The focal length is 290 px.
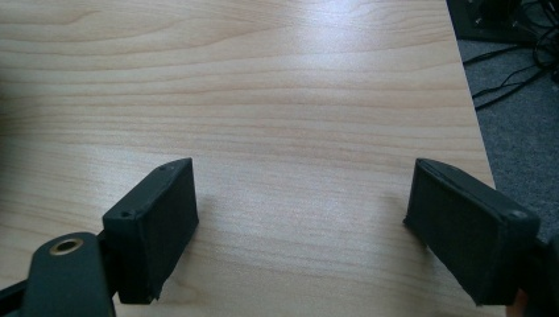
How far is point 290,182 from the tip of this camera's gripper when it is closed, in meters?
0.006

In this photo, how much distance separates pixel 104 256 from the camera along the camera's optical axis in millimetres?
61

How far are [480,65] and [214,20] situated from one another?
1.218m

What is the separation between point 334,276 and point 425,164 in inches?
1.80

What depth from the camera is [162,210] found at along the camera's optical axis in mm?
69

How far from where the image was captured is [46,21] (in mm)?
157

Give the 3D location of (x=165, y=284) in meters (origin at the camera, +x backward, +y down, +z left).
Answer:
(-0.093, 0.041, 0.037)

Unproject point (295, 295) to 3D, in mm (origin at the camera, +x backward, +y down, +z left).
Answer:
(-91, 44, -5)

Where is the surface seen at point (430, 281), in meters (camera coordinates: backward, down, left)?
(-0.093, 0.040, -0.049)

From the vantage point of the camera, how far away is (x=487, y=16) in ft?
3.791

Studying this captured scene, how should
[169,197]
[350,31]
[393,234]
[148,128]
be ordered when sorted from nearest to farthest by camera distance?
[169,197] < [393,234] < [148,128] < [350,31]

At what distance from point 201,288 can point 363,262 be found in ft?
0.178

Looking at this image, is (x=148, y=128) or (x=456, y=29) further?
(x=456, y=29)

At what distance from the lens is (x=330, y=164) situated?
0.114 m

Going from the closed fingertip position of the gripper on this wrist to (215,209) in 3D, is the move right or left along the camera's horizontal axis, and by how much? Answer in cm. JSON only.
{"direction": "left", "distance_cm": 3.2}

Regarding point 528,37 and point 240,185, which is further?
point 528,37

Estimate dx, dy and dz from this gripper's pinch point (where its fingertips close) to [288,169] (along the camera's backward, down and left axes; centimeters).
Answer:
(-0.1, -0.2, 0.5)

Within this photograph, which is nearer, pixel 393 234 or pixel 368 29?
pixel 393 234

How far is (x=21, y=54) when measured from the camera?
0.145 m

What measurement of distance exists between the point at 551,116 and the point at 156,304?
1274mm

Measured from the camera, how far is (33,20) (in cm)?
15.8

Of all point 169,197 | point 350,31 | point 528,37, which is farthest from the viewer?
point 528,37

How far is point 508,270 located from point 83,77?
6.86 inches

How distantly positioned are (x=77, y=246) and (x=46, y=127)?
0.091 meters

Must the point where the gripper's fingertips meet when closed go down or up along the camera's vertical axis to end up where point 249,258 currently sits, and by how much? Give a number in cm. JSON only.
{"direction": "down", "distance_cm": 2.7}

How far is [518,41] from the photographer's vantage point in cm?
109.6

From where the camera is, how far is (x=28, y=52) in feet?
0.479
